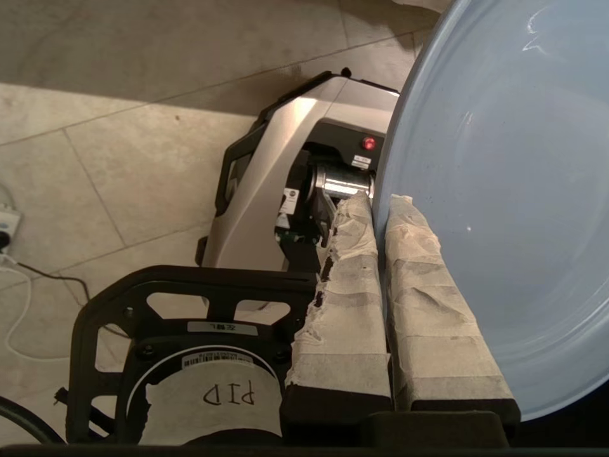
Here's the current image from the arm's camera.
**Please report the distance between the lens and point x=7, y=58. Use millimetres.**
Around 936 millimetres.

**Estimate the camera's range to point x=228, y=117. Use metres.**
Around 1.060 metres.

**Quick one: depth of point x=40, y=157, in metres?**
The depth is 1.022 metres.

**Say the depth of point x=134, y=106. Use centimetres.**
The camera is 101.6 centimetres from point x=134, y=106.

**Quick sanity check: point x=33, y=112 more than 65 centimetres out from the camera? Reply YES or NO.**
YES

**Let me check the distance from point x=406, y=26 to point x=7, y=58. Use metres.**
Roughly 0.916 metres in a straight line.

